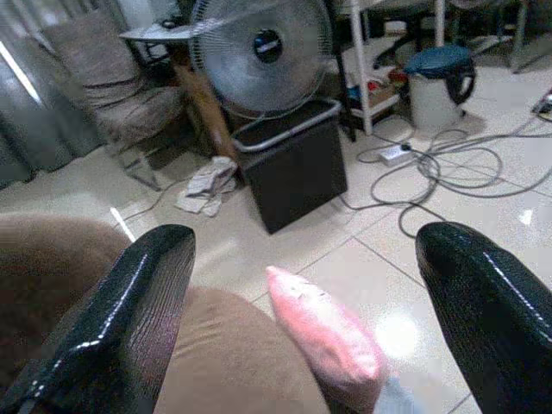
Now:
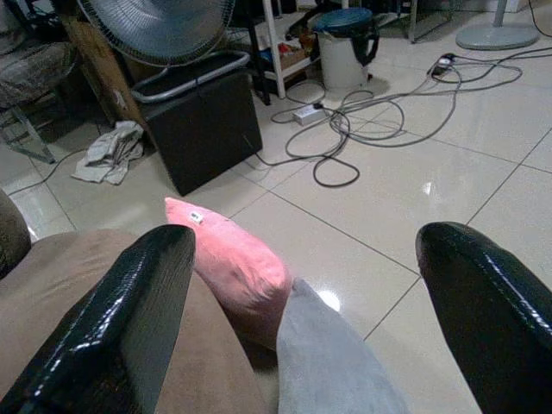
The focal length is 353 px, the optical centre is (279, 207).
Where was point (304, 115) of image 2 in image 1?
[391, 156]
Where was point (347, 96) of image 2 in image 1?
[437, 135]
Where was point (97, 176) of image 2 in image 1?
[195, 207]
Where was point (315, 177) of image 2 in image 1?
[400, 226]
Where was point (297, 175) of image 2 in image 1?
[382, 222]
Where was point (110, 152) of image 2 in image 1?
[208, 187]
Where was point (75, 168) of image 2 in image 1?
[177, 198]
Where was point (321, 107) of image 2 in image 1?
[409, 149]
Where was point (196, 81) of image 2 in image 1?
[290, 132]
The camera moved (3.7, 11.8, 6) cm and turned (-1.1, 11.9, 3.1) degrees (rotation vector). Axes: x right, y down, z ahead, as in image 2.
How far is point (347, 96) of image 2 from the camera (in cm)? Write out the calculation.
Same point in image 1: (437, 135)
Lens distortion: small
With the camera's turn undone = (437, 135) rotated by (1.1, -11.9, -3.1) degrees = (352, 127)
Shift in y = 127 − 96 = 31 px
Pixels from centre = 127 − 207 = -80 px
Depth = (focal length × move down − pixels from centre × move ahead) ÷ shift = (353 × 11.8 − (-80) × 6) ÷ 31 = (4165.4 − (-480)) ÷ 31 = 4645.4 ÷ 31 = 149.9 cm
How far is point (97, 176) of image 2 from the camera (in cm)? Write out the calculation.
Same point in image 1: (195, 207)
Lens distortion: small
With the camera's turn undone = (195, 207) rotated by (1.1, -11.9, -3.1) degrees = (112, 207)
Shift in y = 207 − 176 = 31 px
Pixels from centre = 207 − 207 = 0 px
Depth = (focal length × move down − pixels from centre × move ahead) ÷ shift = (353 × 11.8 − 0 × 6) ÷ 31 = (4165.4 − 0) ÷ 31 = 4165.4 ÷ 31 = 134.4 cm
